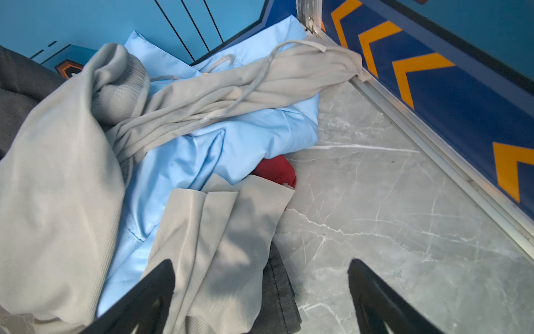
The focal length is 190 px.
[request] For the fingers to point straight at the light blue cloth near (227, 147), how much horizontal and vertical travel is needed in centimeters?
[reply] Left 3.7 cm; up 0.2 cm.
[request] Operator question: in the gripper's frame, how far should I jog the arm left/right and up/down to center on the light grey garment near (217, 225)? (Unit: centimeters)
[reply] Left 4.0 cm; down 4.7 cm.
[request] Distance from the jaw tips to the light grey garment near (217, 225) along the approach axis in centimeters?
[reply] 7.5 cm.
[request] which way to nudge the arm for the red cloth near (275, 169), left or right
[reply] Right.
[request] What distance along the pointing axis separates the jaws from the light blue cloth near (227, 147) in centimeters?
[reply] 14.1 cm.
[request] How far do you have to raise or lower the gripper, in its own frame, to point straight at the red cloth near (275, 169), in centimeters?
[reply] Down 3.3 cm.
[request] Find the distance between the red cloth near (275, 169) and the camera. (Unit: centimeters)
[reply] 24.6 cm.
